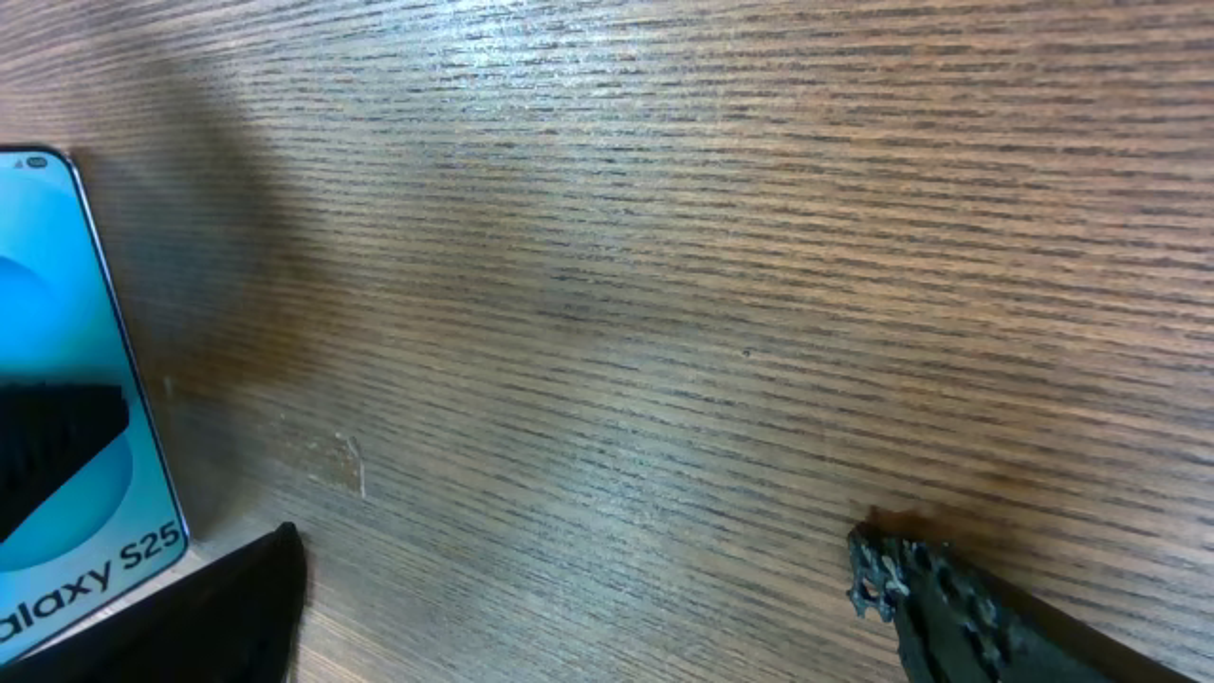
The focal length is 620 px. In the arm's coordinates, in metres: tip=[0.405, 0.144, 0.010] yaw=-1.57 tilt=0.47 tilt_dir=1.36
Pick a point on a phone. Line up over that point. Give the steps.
Phone: pixel (103, 537)
Going straight down, the gripper lands at: (653, 494)
Error right in the picture ≈ -0.178 m
Error up in the picture ≈ -0.059 m
Picture right, in the arm's axes = (cos(yaw), sin(yaw)) = (cos(-1.57), sin(-1.57)) = (0.001, -1.000)
Picture up, in the arm's axes = (-sin(yaw), cos(yaw)) = (1.000, 0.001)
Move = error right × picture right + error up × picture up = -0.178 × (0.001, -1.000) + (-0.059) × (1.000, 0.001) = (-0.059, 0.178) m
New position = tip + move = (0.405, 0.144) + (-0.059, 0.178) = (0.346, 0.322) m
Distance to move = √((-0.059)² + 0.178²) = 0.188 m
Lined up before the move (within 0.02 m)? 0.188 ≥ 0.02, so no
